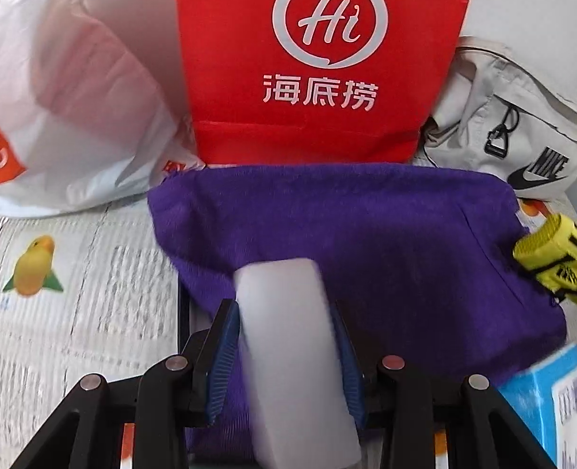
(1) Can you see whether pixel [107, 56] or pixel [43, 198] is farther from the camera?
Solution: pixel [43, 198]
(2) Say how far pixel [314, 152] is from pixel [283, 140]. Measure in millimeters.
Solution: 33 millimetres
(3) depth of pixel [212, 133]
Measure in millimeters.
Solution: 257 millimetres
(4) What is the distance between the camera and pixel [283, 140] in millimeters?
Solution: 263 millimetres
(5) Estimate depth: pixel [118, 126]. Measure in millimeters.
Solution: 190 millimetres
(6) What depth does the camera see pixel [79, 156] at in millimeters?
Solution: 173 millimetres
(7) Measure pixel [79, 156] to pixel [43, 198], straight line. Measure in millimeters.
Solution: 62 millimetres
